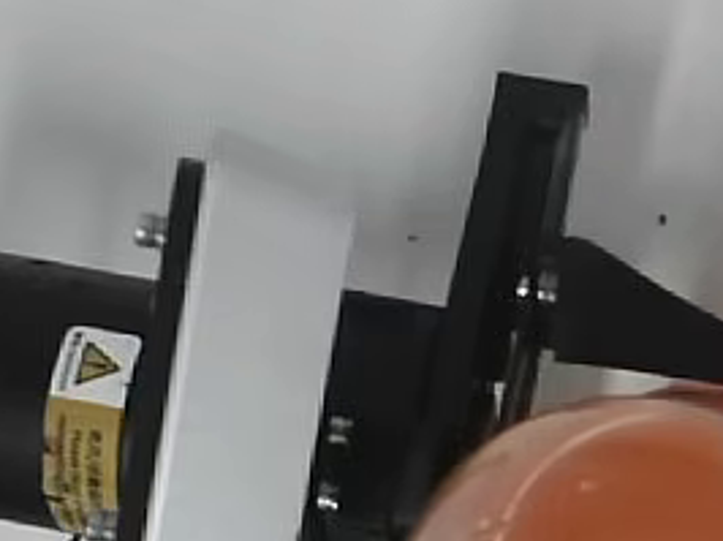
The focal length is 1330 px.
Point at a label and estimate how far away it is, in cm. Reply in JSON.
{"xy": [93, 371], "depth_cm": 30.8}
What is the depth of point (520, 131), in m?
0.308
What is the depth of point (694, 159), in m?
0.377
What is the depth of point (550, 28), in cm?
38.4
